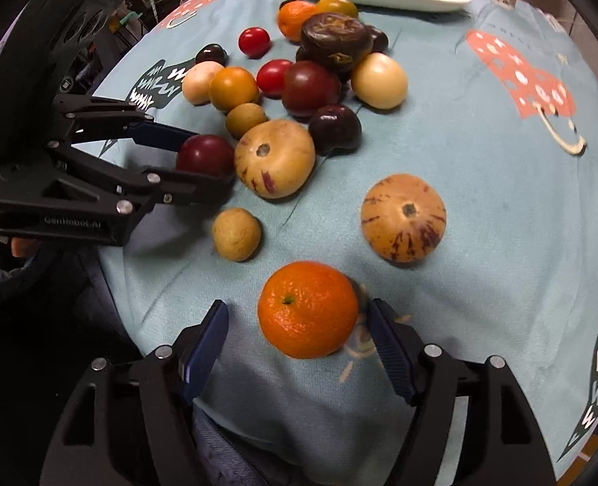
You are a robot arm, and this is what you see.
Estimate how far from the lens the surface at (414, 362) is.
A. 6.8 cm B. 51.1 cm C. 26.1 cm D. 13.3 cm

A

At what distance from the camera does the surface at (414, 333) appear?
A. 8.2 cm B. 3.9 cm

A

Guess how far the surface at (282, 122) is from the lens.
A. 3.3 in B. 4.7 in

B

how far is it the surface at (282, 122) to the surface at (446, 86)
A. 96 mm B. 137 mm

B

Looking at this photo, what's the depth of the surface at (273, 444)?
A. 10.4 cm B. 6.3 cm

A

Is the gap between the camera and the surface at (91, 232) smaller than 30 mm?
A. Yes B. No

B

